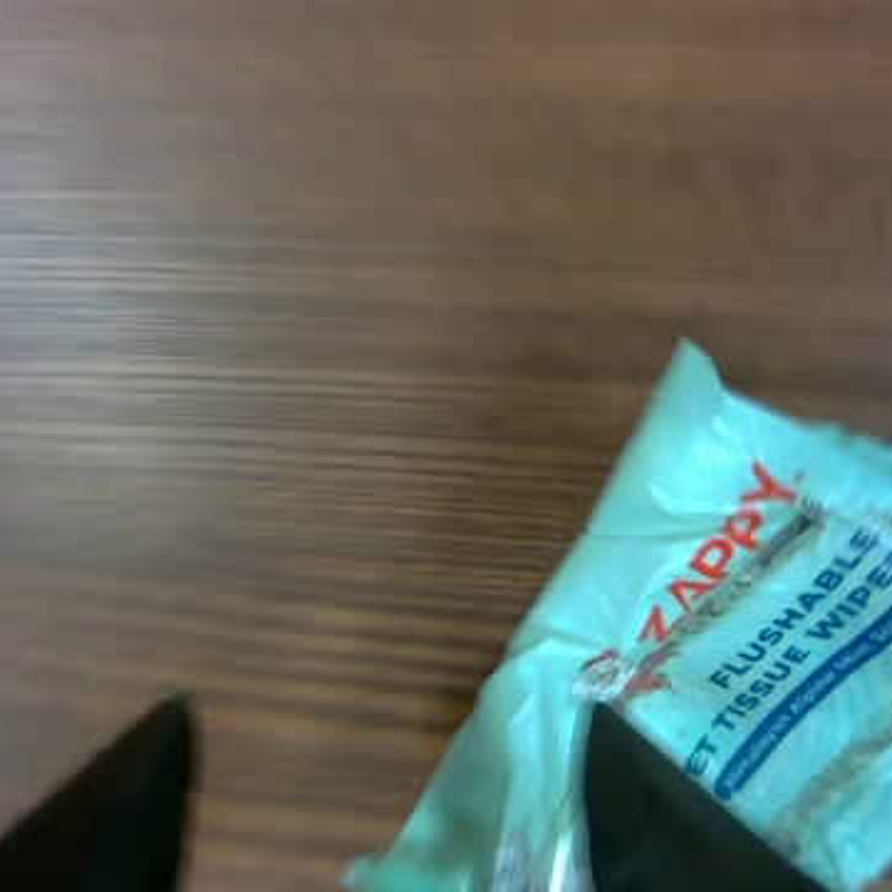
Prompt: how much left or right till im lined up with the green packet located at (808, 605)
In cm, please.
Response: From here, 7.7 cm right.

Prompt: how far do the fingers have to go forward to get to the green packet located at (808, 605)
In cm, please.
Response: Estimated 4.9 cm.

